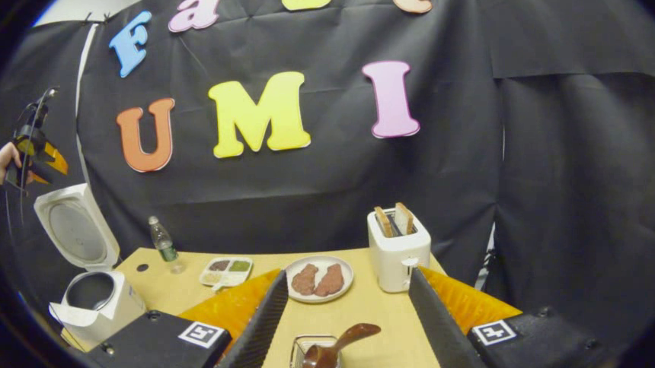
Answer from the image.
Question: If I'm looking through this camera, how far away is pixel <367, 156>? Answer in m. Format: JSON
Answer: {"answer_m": 0.825}

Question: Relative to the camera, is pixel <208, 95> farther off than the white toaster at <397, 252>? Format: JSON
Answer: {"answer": true}

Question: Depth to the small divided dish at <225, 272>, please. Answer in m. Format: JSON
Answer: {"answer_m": 0.669}

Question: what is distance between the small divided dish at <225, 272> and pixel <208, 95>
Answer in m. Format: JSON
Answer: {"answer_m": 0.697}

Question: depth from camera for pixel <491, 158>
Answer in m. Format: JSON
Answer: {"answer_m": 0.791}

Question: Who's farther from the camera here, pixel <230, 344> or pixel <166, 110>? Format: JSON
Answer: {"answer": "pixel <166, 110>"}

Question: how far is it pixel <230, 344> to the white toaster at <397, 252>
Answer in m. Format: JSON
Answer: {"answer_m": 0.465}

